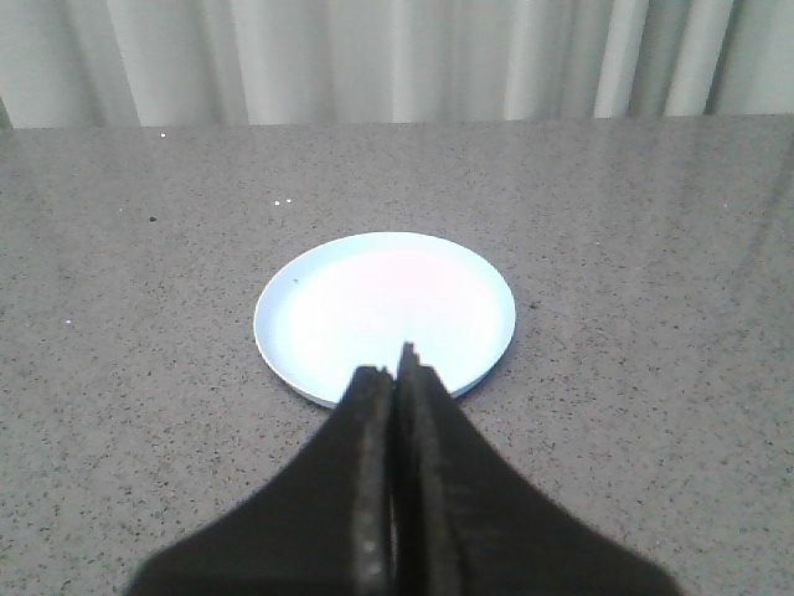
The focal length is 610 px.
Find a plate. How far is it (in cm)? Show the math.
Position in the image: (343, 307)
Edges: (254, 328), (514, 305)
Span in pixels = sqrt((514 - 254)**2 + (328 - 305)**2) = 261 px
Physical span ~ 18.2 cm
Depth = focal length * physical span / span in pixels = 610 * 18.2 / 261 = 42.5 cm
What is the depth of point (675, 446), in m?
0.35
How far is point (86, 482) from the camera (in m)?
0.35
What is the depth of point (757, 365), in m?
0.40
